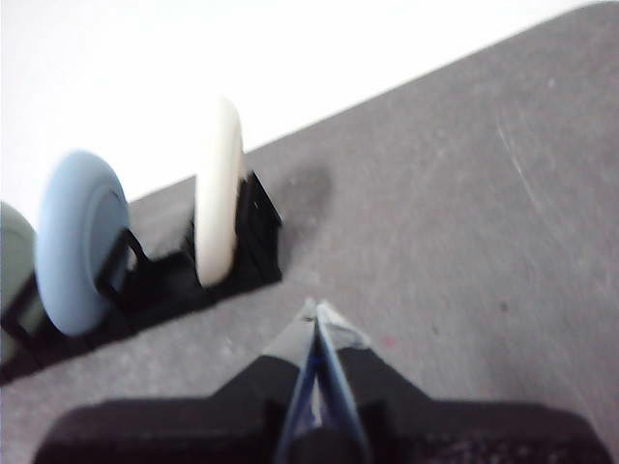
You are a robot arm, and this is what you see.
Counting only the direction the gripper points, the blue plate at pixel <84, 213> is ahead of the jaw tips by 28.5 cm.
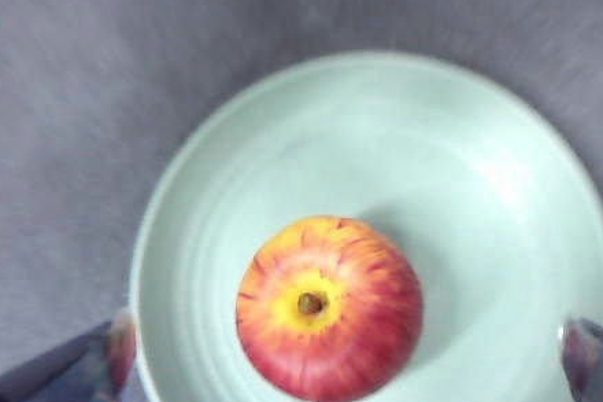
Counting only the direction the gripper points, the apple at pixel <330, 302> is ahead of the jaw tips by 6.8 cm.
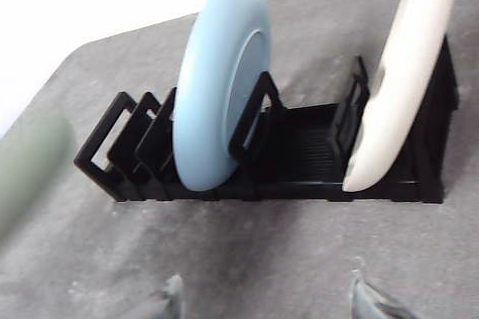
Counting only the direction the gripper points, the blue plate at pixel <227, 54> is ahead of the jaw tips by 25.6 cm.
